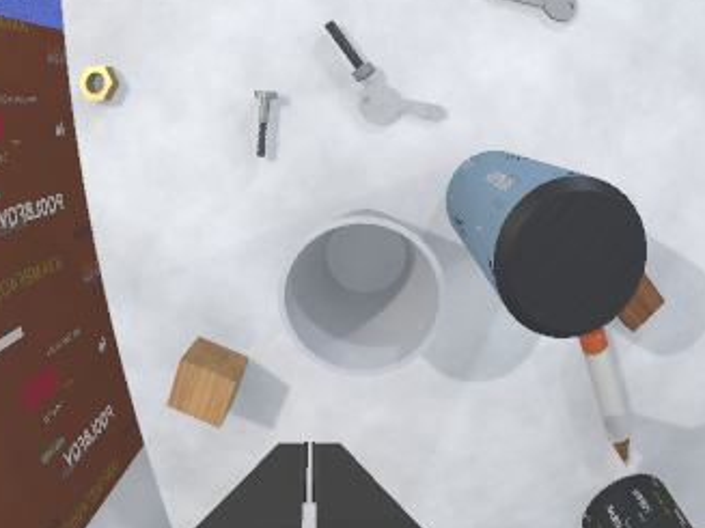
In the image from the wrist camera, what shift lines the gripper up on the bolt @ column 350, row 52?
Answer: 2.0 cm to the right and 11.2 cm up
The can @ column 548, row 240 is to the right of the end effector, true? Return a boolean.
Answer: true
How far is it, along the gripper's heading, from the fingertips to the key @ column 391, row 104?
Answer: about 17.9 cm
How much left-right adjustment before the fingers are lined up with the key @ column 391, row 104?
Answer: 4.2 cm to the right
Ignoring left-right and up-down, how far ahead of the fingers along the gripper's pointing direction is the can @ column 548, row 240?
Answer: about 4.5 cm
